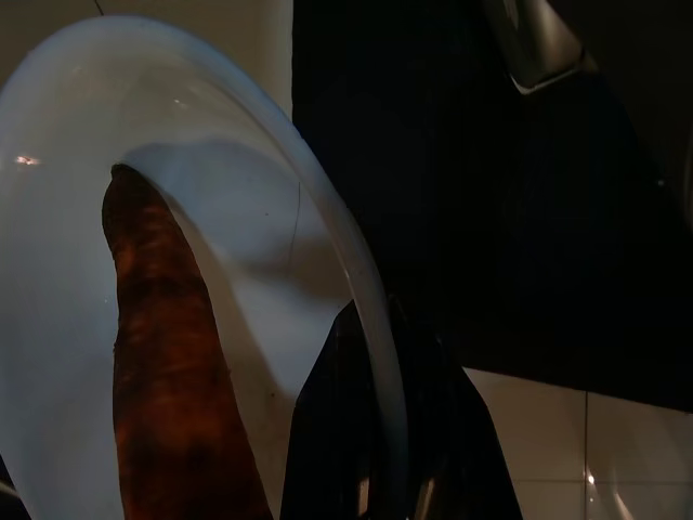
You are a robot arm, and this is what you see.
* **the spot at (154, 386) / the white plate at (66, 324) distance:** 8.5 cm
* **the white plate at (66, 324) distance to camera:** 16.6 cm
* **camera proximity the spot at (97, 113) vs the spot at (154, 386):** The spot at (154, 386)
